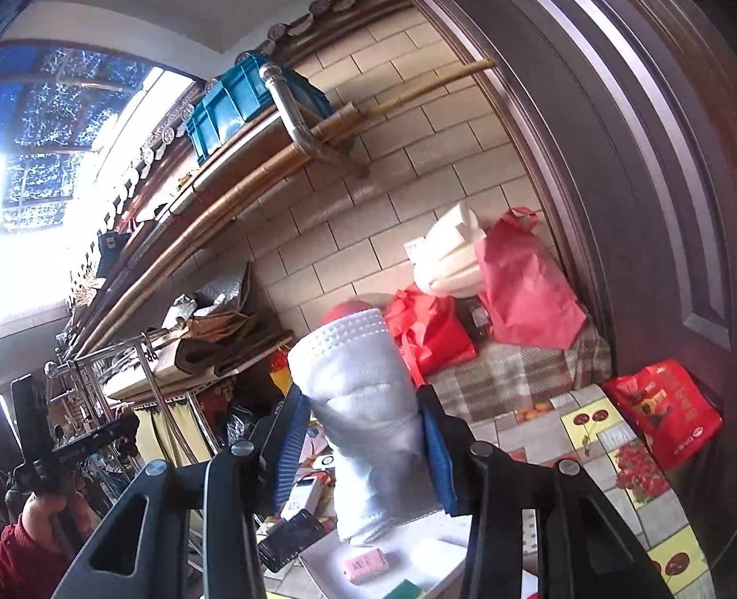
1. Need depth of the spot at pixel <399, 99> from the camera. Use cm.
69.2
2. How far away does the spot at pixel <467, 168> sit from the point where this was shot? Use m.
1.020
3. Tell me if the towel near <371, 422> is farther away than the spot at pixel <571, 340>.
No
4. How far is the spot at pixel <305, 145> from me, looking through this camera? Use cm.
68.6
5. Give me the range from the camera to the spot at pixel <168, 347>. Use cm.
89.6
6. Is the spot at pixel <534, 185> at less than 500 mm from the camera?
No
